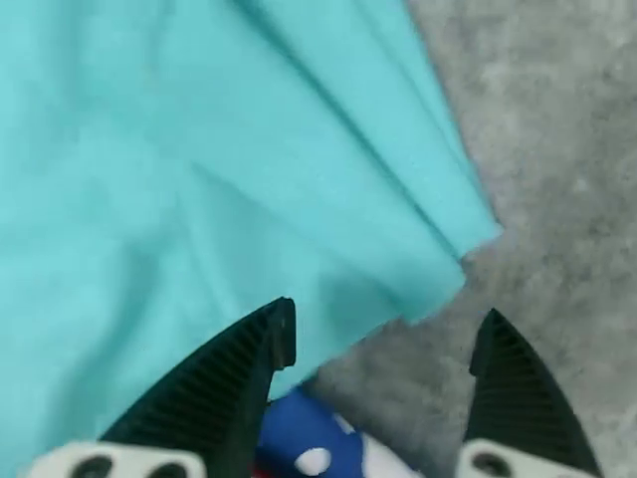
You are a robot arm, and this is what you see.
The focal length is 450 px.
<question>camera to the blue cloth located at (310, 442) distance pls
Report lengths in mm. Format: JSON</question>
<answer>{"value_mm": 151}</answer>
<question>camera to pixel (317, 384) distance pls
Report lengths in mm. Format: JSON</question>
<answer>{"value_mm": 166}</answer>
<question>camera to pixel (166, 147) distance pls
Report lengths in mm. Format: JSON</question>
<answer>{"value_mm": 128}</answer>
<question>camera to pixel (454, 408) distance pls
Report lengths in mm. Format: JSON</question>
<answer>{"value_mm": 174}</answer>
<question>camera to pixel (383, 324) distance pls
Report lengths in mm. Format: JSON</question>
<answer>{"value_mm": 156}</answer>
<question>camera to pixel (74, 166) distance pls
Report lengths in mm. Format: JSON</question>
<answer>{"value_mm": 129}</answer>
